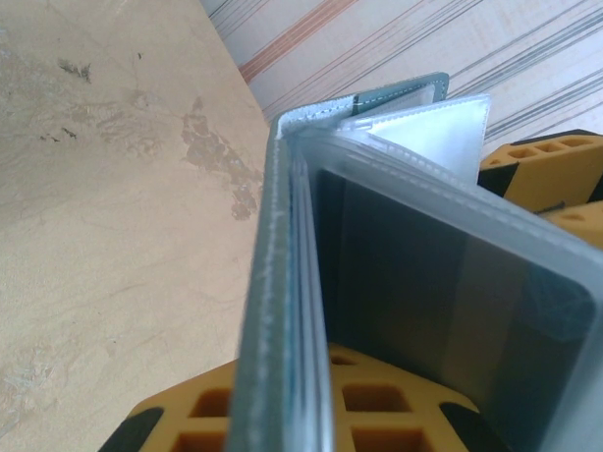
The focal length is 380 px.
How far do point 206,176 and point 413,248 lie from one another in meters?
0.400

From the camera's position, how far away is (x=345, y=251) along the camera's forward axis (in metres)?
0.086

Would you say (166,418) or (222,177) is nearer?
(166,418)

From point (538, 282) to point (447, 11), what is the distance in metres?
0.630

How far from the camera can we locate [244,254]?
1.465 ft

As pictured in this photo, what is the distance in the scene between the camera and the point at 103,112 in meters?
0.354

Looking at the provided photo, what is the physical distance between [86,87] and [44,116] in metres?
0.063

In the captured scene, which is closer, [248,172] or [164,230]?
[164,230]

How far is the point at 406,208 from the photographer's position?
7.4cm

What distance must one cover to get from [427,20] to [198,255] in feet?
1.622

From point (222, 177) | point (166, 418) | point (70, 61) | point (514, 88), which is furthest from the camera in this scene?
point (514, 88)

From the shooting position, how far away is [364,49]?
2.036ft

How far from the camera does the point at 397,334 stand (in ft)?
0.273

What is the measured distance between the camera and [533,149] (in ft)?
0.562

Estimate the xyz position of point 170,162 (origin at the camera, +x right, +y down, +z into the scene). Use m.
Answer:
(-0.140, -0.068, 0.404)

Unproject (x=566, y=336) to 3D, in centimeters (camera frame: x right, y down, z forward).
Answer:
(4.3, 1.8, 6.2)

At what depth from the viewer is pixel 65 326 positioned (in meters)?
0.255

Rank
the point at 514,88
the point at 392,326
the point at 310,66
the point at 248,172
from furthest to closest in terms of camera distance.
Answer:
the point at 310,66 → the point at 514,88 → the point at 248,172 → the point at 392,326

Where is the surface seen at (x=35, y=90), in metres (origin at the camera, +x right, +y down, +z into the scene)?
(-0.217, -0.111, 0.304)

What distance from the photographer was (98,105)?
352mm

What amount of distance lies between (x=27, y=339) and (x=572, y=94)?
27.54 inches

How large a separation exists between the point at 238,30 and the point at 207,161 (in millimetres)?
347

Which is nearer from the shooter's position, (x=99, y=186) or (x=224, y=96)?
(x=99, y=186)
